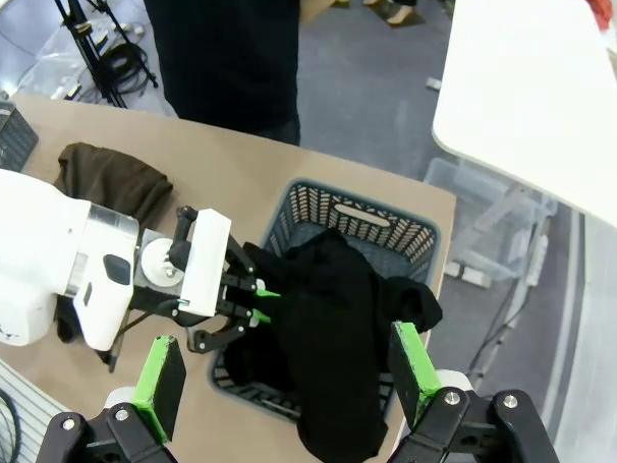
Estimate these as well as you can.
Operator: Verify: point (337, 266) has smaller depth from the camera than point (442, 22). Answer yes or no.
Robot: Yes
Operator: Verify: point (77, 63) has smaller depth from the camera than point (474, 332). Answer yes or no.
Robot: No
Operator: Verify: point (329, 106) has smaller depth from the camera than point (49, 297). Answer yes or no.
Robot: No
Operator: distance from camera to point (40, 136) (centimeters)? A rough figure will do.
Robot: 71
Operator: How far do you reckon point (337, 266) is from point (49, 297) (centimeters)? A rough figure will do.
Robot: 29
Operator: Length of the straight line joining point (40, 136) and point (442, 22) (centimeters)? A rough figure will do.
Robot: 243
